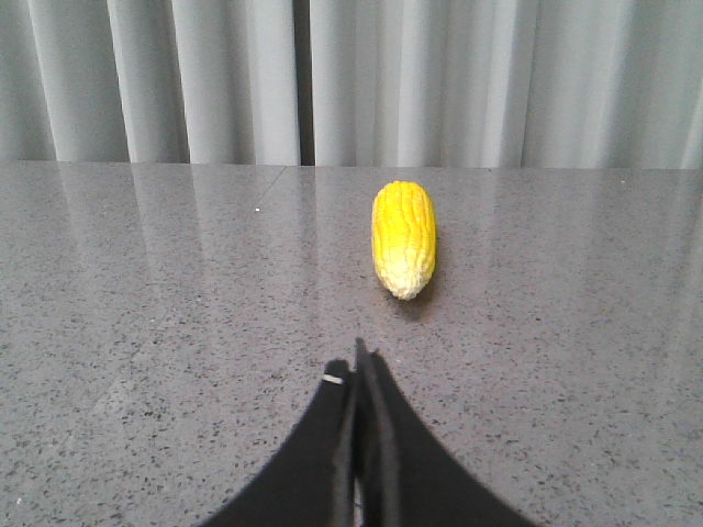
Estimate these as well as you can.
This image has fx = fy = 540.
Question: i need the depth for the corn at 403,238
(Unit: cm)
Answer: Roughly 37 centimetres.

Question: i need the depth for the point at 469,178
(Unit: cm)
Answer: Roughly 68 centimetres.

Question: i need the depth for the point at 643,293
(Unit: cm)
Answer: Roughly 38 centimetres.

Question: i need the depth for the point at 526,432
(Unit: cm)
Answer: Roughly 25 centimetres.

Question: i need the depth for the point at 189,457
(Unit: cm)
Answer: Roughly 23 centimetres.

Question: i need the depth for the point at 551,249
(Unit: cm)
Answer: Roughly 45 centimetres.

